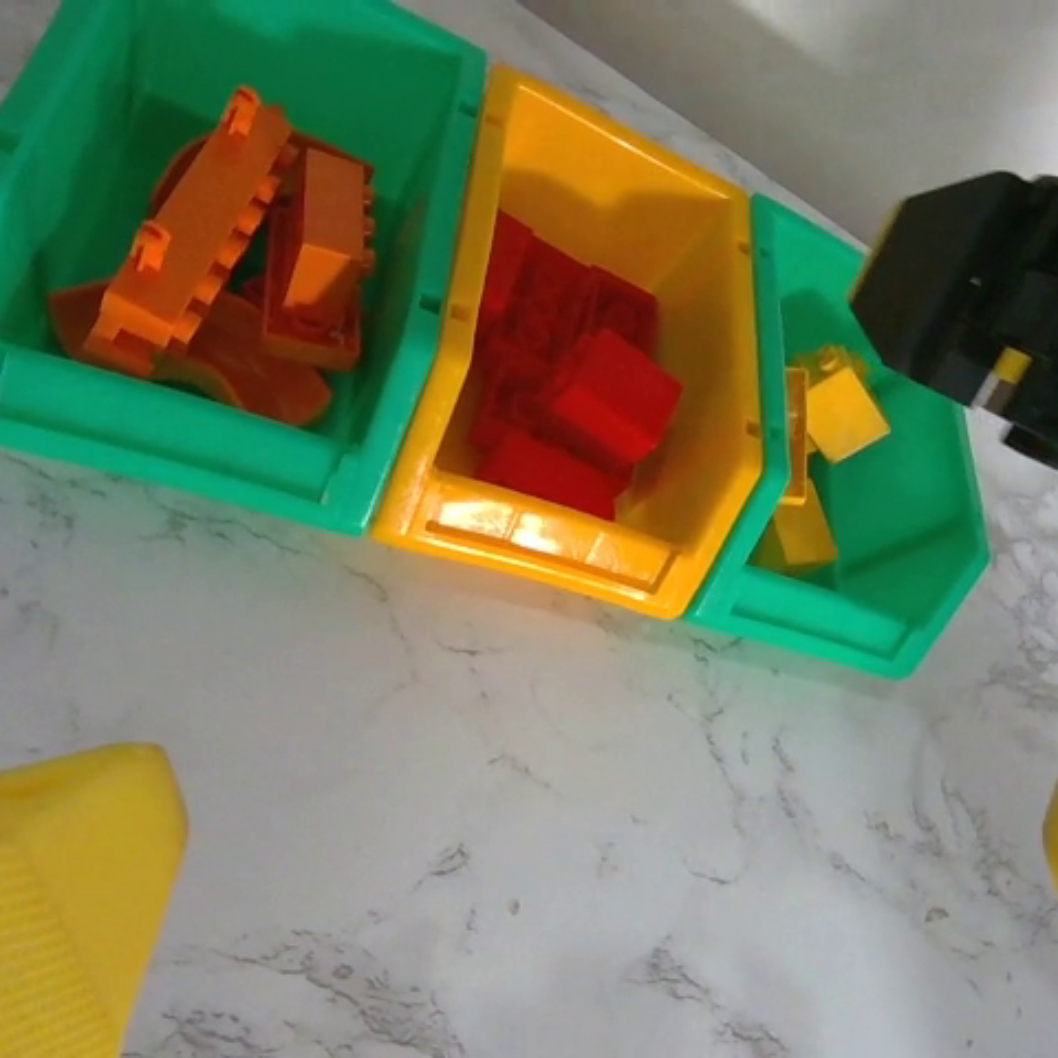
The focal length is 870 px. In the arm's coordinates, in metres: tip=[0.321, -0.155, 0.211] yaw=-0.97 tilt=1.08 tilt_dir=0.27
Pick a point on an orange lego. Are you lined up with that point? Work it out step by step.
Orange lego: pixel (164, 287)
Where the gripper would land if lowered vertically: (250, 887)
Gap right in the image ≈ -0.065 m
Gap up in the image ≈ 0.153 m
Image right, in the arm's axes = (cos(yaw), sin(yaw)) = (cos(-0.97), sin(-0.97)) = (0.565, -0.825)
Image up, in the arm's axes = (-sin(yaw), cos(yaw)) = (0.825, 0.565)
Move = gap right × image right + gap up × image up = -0.065 × (0.565, -0.825) + 0.153 × (0.825, 0.565) = (0.089, 0.140) m
Goal = tip + move = (0.321, -0.155) + (0.089, 0.140) = (0.410, -0.015) m
Distance to move = √(0.089² + 0.140²) = 0.166 m
Lined up (within 0.02 m)? 0.166 ≥ 0.02, so no
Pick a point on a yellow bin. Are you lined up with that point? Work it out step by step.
Yellow bin: pixel (600, 192)
Where the gripper would land if lowered vertically: (250, 887)
Gap right in the image ≈ 0.076 m
Gap up in the image ≈ 0.270 m
Image right, in the arm's axes = (cos(yaw), sin(yaw)) = (cos(-0.97), sin(-0.97)) = (0.565, -0.825)
Image up, in the arm's axes = (-sin(yaw), cos(yaw)) = (0.825, 0.565)
Move = gap right × image right + gap up × image up = 0.076 × (0.565, -0.825) + 0.270 × (0.825, 0.565) = (0.266, 0.090) m
Goal = tip + move = (0.321, -0.155) + (0.266, 0.090) = (0.587, -0.065) m
Distance to move = √(0.266² + 0.090²) = 0.281 m
Lined up (within 0.02 m)? 0.281 ≥ 0.02, so no
